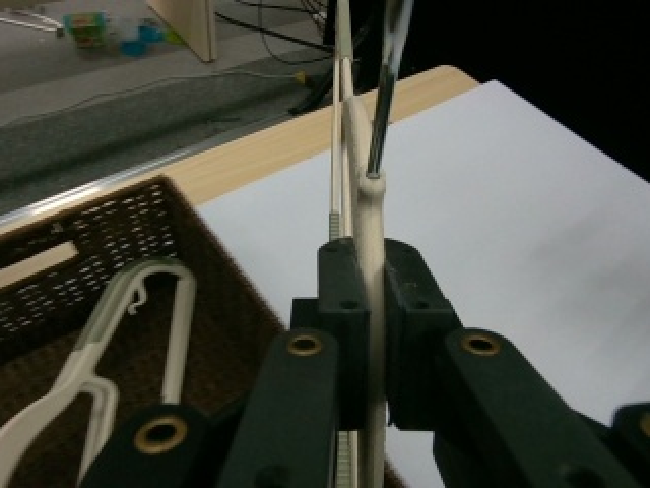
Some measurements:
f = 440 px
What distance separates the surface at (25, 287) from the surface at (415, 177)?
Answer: About 17.2 in
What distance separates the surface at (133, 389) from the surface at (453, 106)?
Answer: About 23.1 in
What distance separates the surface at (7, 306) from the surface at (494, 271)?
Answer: About 18.5 in
